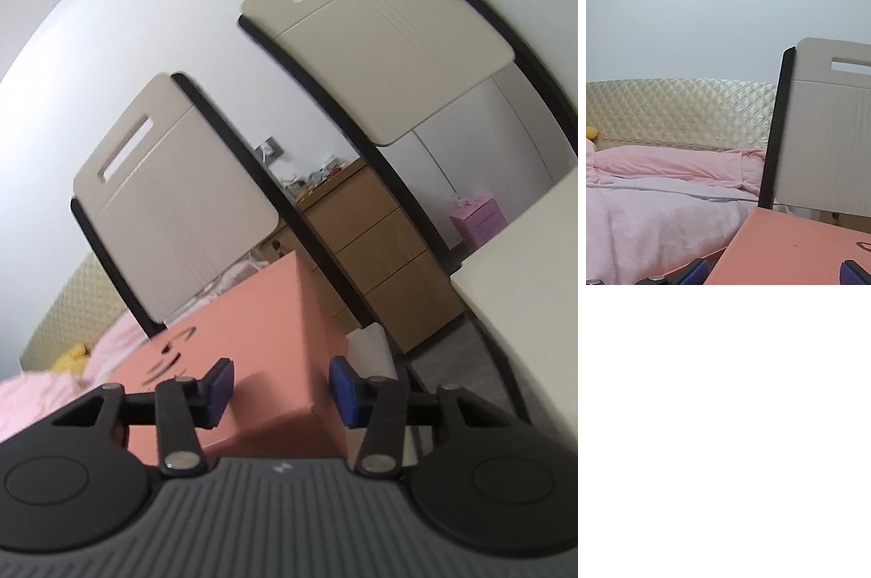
**Give me the depth of the spot at (x=735, y=16).**
1.53 metres

**Looking at this photo, what's the depth of the spot at (x=685, y=175)?**
0.90 metres

**Next, the distance between the spot at (x=735, y=16) and the spot at (x=610, y=212).**
1.51 metres

**Straight-line distance, the spot at (x=668, y=184) to the spot at (x=855, y=111)?**
0.35 metres

**Which is nearer in depth, the spot at (x=640, y=159) or the spot at (x=777, y=172)?**
the spot at (x=777, y=172)

**Give the 3D distance separating the spot at (x=777, y=172) and the spot at (x=640, y=159).**
0.60 metres

